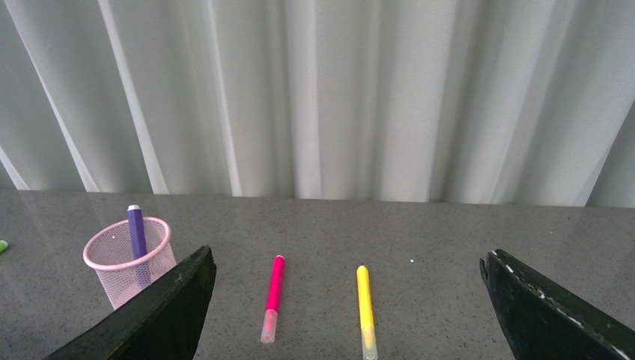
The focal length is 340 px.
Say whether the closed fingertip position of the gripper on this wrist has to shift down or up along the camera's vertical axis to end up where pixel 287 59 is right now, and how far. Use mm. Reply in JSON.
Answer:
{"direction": "up", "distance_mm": 227}

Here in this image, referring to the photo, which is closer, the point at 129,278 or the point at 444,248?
the point at 129,278

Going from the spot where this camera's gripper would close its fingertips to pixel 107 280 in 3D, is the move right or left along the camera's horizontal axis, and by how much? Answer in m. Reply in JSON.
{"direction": "left", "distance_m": 0.225}

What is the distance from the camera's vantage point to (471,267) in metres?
0.481

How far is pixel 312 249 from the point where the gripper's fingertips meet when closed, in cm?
42.9

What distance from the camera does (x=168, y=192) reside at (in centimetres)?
67.4

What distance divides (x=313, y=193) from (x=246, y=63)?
0.859 ft

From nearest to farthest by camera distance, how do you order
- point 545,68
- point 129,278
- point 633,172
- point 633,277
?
point 129,278 < point 633,277 < point 545,68 < point 633,172

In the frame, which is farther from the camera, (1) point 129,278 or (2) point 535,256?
(2) point 535,256

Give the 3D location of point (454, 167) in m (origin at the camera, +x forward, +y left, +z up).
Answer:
(0.654, -0.268, 0.035)

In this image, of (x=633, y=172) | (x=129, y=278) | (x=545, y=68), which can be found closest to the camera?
(x=129, y=278)

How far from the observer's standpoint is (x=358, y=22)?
51.5 cm

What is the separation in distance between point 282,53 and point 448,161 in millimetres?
365

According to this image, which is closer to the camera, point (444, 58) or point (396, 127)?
point (444, 58)

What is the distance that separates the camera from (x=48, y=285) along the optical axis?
46.0cm

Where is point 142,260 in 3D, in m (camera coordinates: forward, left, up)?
(0.357, 0.183, -0.079)

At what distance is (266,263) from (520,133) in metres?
0.477

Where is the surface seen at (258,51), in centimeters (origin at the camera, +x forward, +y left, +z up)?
(54.5, 9.1, 21.6)

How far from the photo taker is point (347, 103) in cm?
57.6

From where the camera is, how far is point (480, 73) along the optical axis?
1.824ft

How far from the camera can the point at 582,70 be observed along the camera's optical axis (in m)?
0.528

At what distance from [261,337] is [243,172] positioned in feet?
1.057

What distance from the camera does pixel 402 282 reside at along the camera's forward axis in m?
0.458

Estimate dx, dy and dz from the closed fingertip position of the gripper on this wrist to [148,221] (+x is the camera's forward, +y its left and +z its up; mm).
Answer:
(314, 212, -21)

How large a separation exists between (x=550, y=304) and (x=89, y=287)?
0.537 m

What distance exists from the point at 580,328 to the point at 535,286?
0.013m

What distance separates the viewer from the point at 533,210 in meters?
0.619
